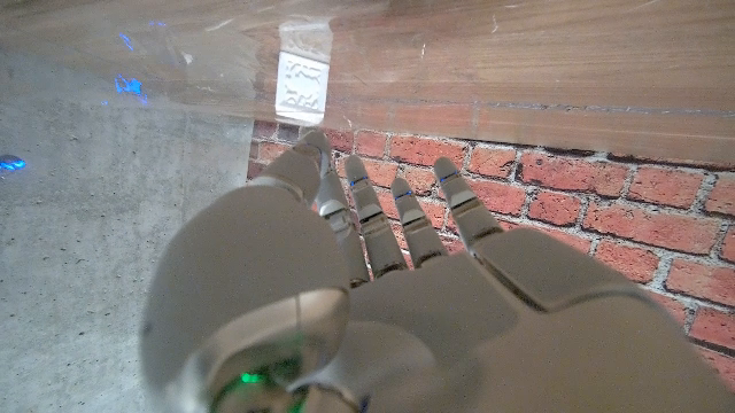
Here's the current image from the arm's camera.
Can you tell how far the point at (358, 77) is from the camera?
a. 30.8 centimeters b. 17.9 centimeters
a
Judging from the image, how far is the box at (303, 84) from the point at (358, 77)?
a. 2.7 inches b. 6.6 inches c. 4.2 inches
a
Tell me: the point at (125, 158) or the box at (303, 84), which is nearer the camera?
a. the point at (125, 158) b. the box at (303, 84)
b
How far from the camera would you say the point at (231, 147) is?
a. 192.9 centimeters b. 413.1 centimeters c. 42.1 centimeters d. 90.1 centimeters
d
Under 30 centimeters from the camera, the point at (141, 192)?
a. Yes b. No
b
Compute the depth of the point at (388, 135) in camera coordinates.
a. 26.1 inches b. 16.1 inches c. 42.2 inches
a
